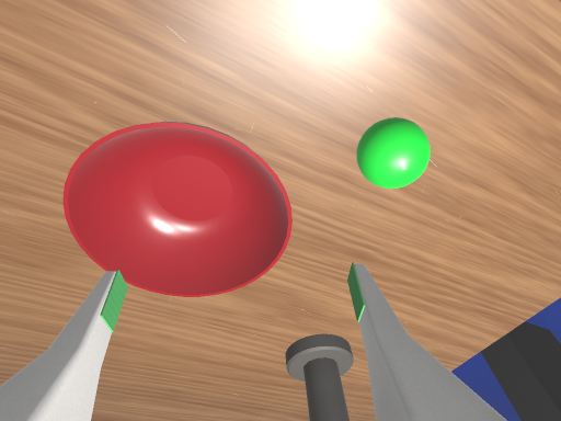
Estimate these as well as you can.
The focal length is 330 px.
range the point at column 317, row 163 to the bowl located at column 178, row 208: 12.6 centimetres
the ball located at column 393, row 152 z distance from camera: 22.0 centimetres
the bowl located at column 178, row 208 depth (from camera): 28.6 centimetres
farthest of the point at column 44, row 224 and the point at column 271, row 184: the point at column 44, row 224
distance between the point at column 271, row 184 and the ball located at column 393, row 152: 8.8 centimetres
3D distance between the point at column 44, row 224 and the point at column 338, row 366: 36.9 centimetres
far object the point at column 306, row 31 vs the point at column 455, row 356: the point at column 455, row 356
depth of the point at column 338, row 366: 42.9 centimetres
